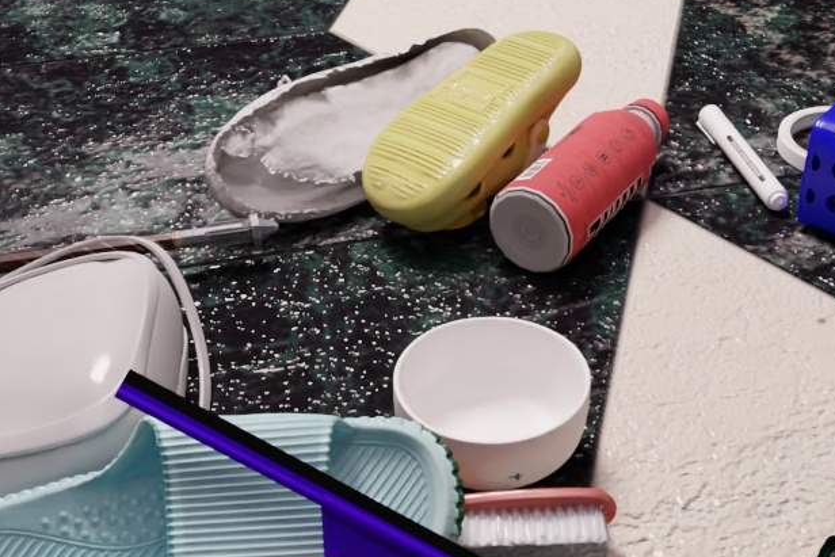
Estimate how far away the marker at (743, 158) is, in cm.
90.2
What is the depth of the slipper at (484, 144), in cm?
85.4
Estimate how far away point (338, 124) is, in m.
0.84
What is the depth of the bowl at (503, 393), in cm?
66.2
